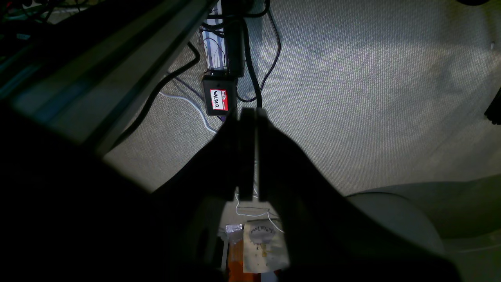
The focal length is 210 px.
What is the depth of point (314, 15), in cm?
55.5
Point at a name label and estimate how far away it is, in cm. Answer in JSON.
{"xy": [218, 100], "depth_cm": 67.0}
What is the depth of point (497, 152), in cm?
85.2
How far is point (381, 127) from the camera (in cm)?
78.9
